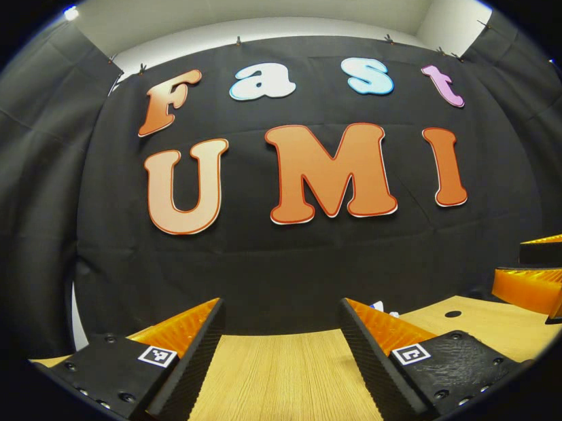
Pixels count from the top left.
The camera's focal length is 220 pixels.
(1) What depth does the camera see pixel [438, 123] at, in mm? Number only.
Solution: 457
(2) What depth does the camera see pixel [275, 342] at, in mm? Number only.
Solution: 432
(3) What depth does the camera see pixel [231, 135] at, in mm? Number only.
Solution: 479
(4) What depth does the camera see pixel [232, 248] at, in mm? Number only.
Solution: 454
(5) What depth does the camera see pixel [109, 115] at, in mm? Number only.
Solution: 525
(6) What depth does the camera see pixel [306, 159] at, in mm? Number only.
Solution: 463
